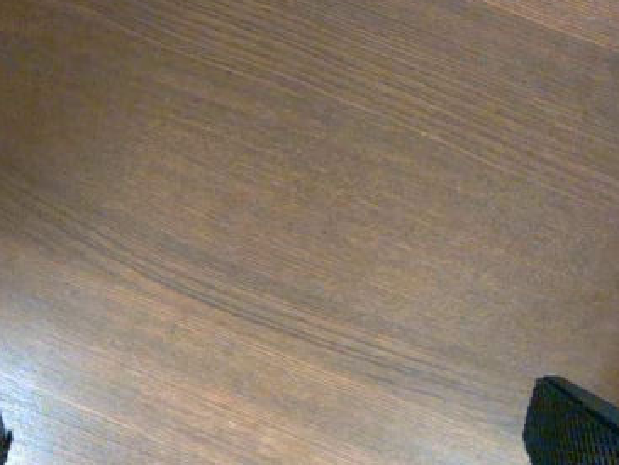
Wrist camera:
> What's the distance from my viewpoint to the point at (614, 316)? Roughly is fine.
I'd say 40 centimetres.
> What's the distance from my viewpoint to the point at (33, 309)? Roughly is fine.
I'd say 40 centimetres.
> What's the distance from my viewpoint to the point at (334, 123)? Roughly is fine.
I'd say 39 centimetres.
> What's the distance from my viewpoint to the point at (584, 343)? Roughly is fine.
I'd say 40 centimetres.
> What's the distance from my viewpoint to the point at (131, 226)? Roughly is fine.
I'd say 39 centimetres.
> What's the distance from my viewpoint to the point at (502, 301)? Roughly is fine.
I'd say 40 centimetres.
